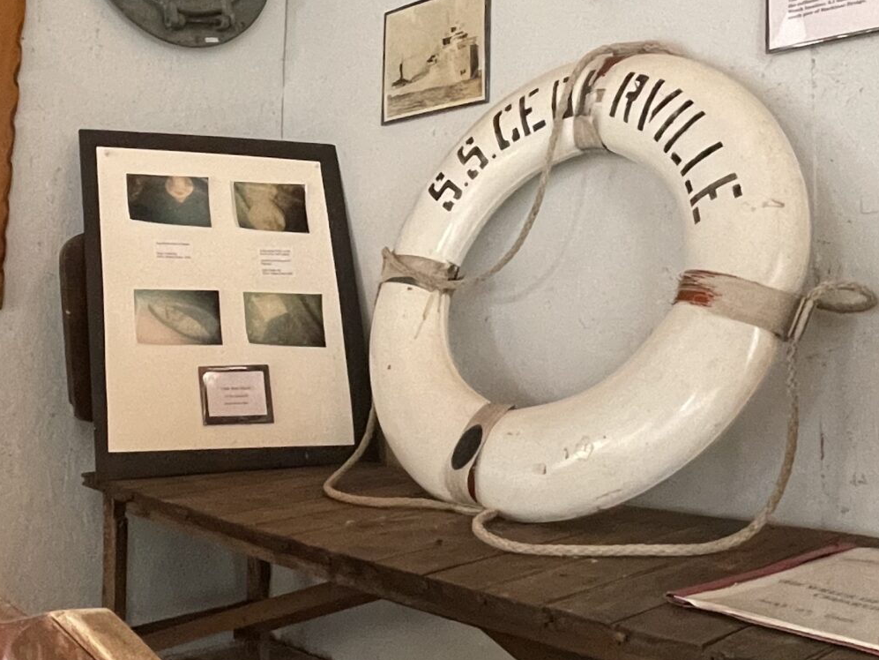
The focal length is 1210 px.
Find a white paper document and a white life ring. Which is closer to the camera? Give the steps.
White paper document: at (870, 601), depth ≈ 129.0 cm
White life ring: at (675, 355), depth ≈ 154.4 cm
Compare the depths: 129.0 < 154.4
Answer: white paper document
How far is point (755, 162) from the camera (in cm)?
160.5
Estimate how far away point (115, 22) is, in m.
2.610
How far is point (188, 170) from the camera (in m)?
2.413
